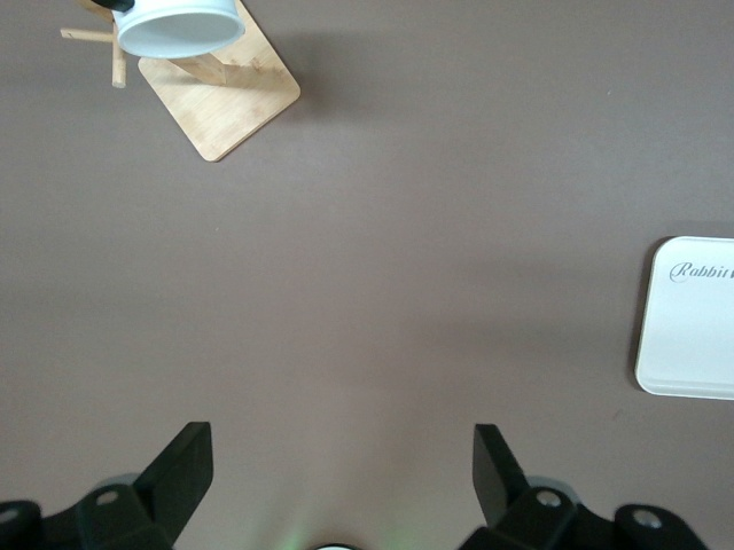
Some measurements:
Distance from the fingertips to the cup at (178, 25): 0.33 m.
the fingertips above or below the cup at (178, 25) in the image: Below.
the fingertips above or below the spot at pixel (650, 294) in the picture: Below.
